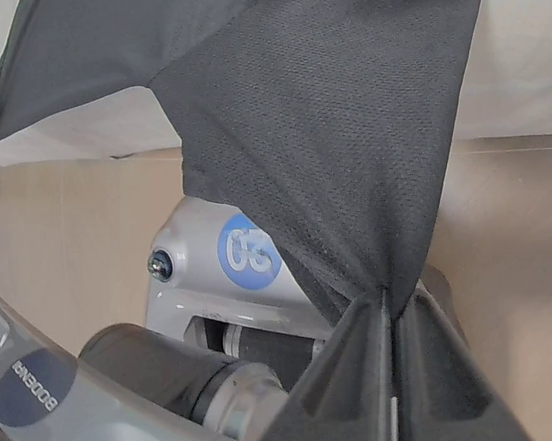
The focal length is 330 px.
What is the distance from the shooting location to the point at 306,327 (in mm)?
393

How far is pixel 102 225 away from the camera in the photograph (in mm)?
1059

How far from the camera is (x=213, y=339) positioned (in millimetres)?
540

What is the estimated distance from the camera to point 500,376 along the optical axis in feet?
1.68

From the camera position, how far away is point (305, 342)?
17.34 inches

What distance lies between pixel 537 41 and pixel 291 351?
0.45 meters

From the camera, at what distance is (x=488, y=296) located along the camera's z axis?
1.639 feet

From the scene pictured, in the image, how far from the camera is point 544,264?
1.449ft

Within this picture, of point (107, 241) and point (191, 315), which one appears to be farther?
point (107, 241)

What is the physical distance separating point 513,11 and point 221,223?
0.40 meters

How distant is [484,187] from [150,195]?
80.8cm

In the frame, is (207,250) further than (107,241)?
No

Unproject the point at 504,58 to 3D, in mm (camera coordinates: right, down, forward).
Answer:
(123, -85, 135)

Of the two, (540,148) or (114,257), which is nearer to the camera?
(540,148)

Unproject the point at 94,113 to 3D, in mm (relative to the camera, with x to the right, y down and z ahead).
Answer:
(-209, -105, 356)

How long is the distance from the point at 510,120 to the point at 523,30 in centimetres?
9.6

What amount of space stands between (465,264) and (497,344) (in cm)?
16.6

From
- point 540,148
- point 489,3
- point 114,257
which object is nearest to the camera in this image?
point 489,3

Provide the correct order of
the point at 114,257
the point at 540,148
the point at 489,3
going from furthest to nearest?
the point at 114,257, the point at 540,148, the point at 489,3

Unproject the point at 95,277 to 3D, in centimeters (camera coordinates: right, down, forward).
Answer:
(-60.3, 20.9, 112.3)

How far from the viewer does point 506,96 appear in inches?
6.45

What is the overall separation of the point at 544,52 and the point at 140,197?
96.7 cm

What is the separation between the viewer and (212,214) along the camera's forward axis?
45.9cm
